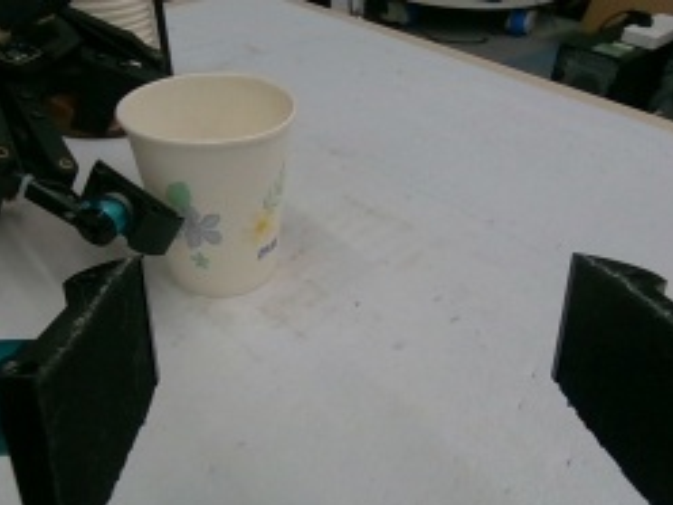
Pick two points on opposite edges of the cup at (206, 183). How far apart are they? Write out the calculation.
Real size ≈ 9.8 cm
Edges: (206, 74), (206, 294)
Size in the image = 294 - 74 = 220 px
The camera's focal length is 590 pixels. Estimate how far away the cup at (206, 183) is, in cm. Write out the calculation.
Depth = focal length · real size / size in the image = 590 · 9.8 / 220 = 26.3 cm
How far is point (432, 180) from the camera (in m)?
0.359
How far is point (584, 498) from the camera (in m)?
0.199
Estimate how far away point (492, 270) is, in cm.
29.3
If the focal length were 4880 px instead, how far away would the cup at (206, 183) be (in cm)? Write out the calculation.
Depth = focal length · real size / size in the image = 4880 · 9.8 / 220 = 217.4 cm
